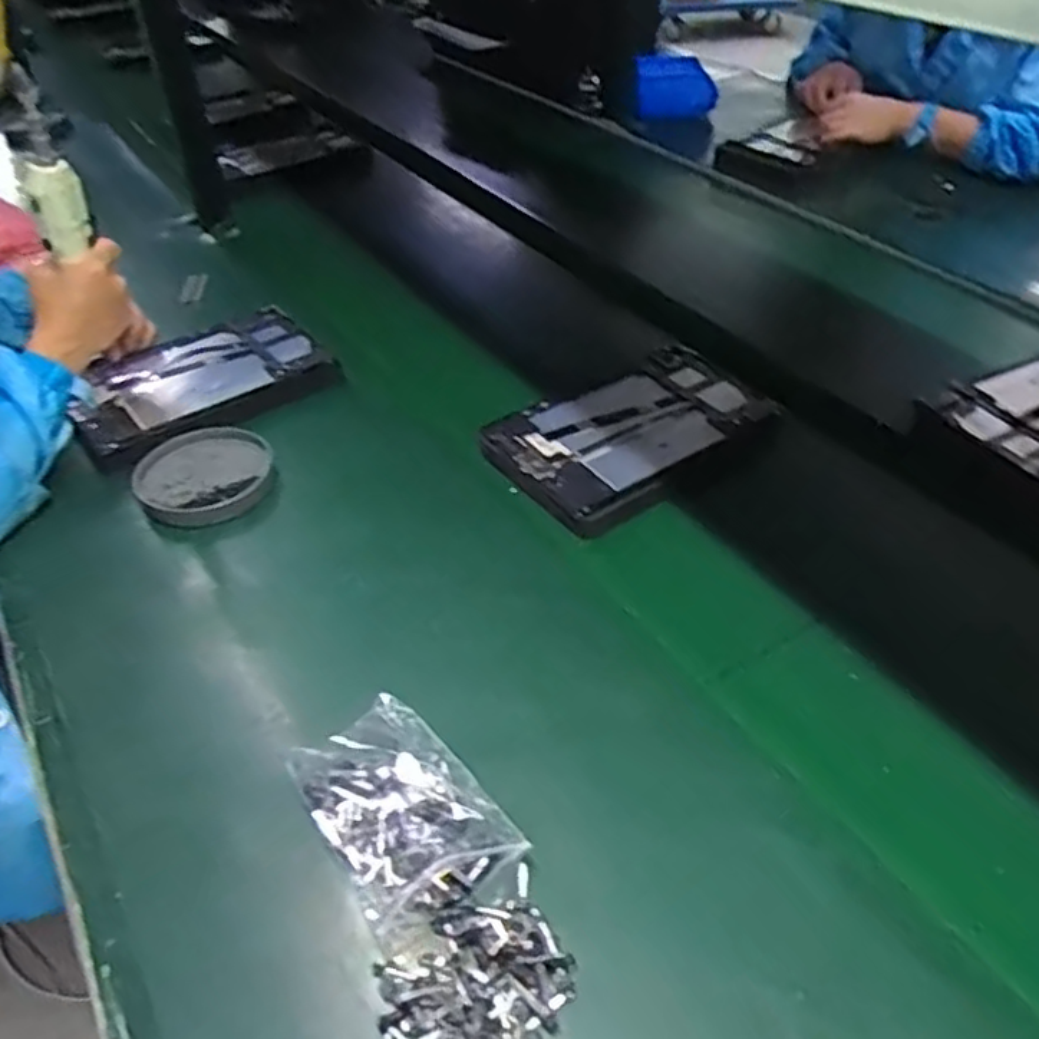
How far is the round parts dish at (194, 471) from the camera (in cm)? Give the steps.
Opposite edges: (133, 495), (274, 460)
Actual size ≈ 12.7 cm
Size in pixels = √((274 - 133)² + (495 - 460)²) = 145 px
Focal length ≈ 860 px
Depth = focal length × actual size / size in pixels = 860 × 12.7 / 145 = 75.3 cm
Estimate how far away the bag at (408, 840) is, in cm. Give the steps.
Opposite edges: (378, 695), (494, 908)
Actual size ≈ 14.3 cm
Size in pixels = √((494 - 378)² + (908 - 695)²) = 243 px
Depth = focal length × actual size / size in pixels = 860 × 14.3 / 243 = 50.6 cm
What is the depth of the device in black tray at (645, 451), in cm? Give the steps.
Opposite edges: (516, 489), (735, 378)
Actual size ≈ 22.6 cm
Size in pixels = √((735 - 516)² + (489 - 378)²) = 246 px
Depth = focal length × actual size / size in pixels = 860 × 22.6 / 246 = 79.0 cm
